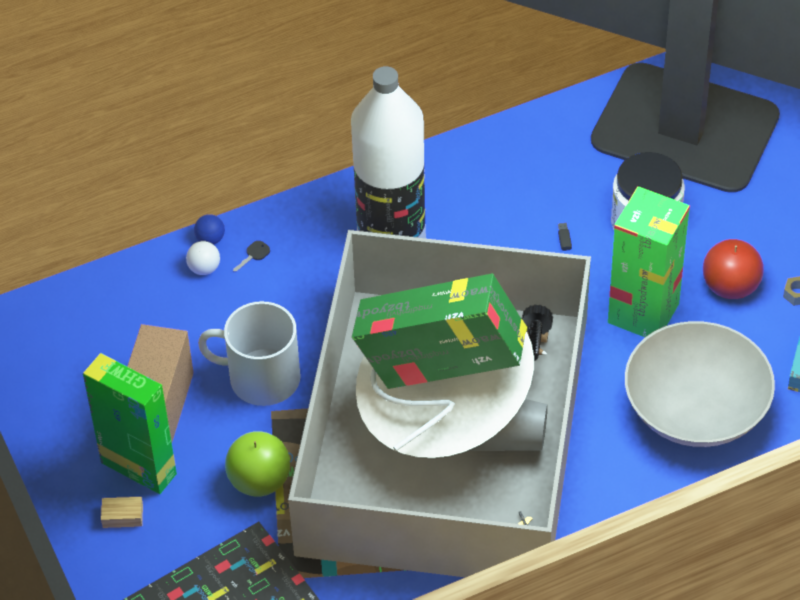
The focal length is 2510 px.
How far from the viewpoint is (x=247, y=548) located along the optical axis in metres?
2.935

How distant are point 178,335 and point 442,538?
428 mm

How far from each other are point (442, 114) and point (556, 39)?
0.905 ft

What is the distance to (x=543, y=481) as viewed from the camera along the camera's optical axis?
117.92 inches

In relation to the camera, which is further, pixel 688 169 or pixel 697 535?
pixel 688 169

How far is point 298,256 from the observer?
3.219m

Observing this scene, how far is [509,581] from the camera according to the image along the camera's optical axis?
2326 mm

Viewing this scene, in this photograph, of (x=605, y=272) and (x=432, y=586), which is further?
(x=605, y=272)

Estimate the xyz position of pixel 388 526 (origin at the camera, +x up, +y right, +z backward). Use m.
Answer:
(-0.258, -0.013, -2.859)

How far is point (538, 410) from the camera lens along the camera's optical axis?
297.6 centimetres

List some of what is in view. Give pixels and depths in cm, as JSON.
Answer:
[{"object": "ball", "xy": [209, 229], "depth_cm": 320.4}]

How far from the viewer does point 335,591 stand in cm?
291.2

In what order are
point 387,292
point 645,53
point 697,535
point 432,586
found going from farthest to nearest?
1. point 645,53
2. point 387,292
3. point 432,586
4. point 697,535

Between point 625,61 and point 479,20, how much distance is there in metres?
0.283

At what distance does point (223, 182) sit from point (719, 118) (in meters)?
1.273

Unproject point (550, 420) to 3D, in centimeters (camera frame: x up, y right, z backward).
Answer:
(-14.7, 18.3, -304.9)

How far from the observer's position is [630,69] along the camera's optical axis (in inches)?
133.58

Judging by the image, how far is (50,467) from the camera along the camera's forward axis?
3.027 metres
